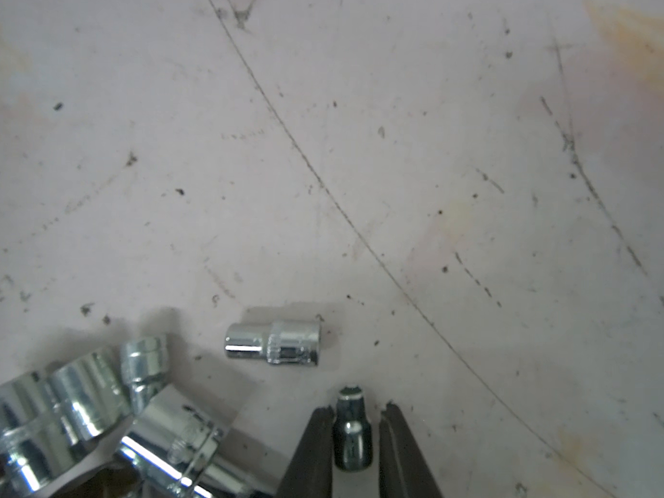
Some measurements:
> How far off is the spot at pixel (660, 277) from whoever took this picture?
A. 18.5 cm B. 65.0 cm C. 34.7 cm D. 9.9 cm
D
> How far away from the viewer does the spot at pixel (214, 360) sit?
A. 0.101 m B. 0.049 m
A
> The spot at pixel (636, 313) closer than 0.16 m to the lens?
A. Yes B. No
A
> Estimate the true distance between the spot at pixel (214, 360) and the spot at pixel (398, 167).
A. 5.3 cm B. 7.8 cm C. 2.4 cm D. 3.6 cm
B
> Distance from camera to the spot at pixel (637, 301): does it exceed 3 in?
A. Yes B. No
A
